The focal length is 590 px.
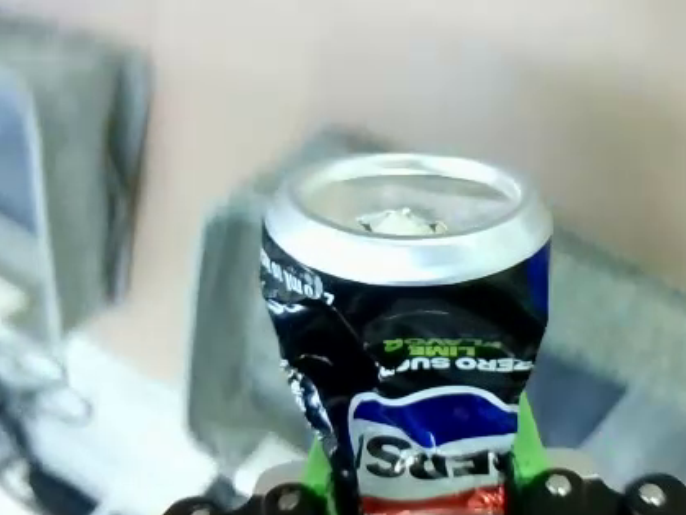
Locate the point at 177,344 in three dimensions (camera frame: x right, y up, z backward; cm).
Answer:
(-13.8, -7.0, -48.1)

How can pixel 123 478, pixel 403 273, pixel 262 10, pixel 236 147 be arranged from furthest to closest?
pixel 123 478
pixel 236 147
pixel 262 10
pixel 403 273

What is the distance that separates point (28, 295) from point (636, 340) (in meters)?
0.459

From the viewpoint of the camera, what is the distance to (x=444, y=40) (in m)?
0.301

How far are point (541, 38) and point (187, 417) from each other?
31.2 centimetres

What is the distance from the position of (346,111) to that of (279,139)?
4.9 cm

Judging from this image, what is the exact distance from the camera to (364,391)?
10.4cm

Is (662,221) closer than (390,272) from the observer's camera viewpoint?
No

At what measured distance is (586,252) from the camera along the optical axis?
0.987 feet

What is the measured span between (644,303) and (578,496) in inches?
8.24

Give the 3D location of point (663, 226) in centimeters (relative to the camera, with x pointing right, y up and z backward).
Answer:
(17.4, 1.9, -29.4)

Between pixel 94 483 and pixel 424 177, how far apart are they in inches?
39.68

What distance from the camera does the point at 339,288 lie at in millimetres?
96

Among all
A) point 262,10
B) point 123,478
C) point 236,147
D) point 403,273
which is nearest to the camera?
point 403,273

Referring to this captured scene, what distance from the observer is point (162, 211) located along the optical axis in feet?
1.388

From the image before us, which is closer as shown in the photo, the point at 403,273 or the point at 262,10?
the point at 403,273

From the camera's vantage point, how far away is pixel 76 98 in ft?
1.063

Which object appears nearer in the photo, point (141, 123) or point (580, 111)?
point (580, 111)

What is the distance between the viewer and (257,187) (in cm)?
27.1

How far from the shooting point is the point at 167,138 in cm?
39.4

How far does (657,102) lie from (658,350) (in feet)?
0.421

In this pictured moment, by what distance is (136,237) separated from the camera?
44.4cm

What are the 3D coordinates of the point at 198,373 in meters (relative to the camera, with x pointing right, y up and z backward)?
(-0.092, -0.072, -0.365)
